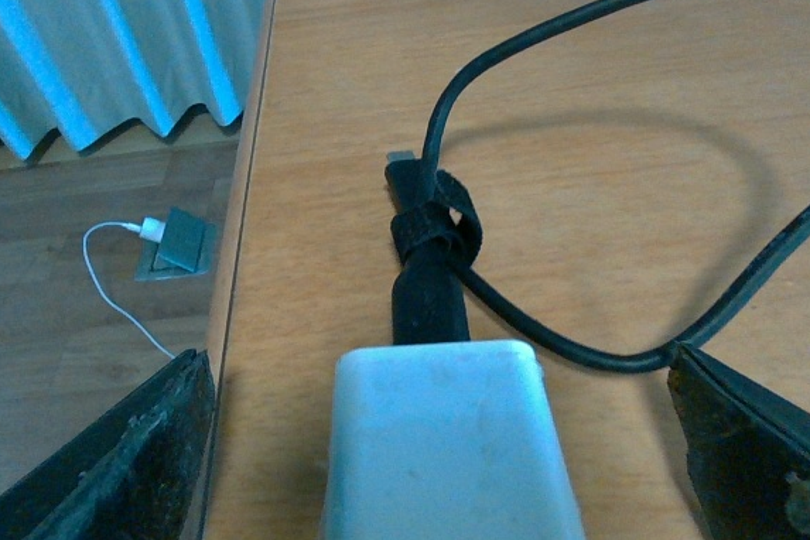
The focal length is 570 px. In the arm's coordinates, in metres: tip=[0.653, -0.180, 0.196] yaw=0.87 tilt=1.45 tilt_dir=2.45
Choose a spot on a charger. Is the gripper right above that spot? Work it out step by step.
Charger: pixel (450, 471)
Where the gripper would land: (426, 378)
Gap right in the image ~ 0.002 m
Gap up in the image ~ -0.019 m
Image right, in the arm's axes = (cos(yaw), sin(yaw)) = (cos(0.87), sin(0.87)) = (0.645, 0.764)
Image up, in the arm's axes = (-sin(yaw), cos(yaw)) = (-0.764, 0.645)
Move = gap right * image right + gap up * image up = 0.002 * (0.645, 0.764) + (-0.019) * (-0.764, 0.645) = (0.016, -0.011) m
Target = tip + move = (0.653, -0.180) + (0.016, -0.011) = (0.669, -0.191) m
Length of the move = sqrt(0.016**2 + (-0.011)**2) = 0.019 m
Lined up (within 0.02 m)? 0.019 < 0.02, so yes
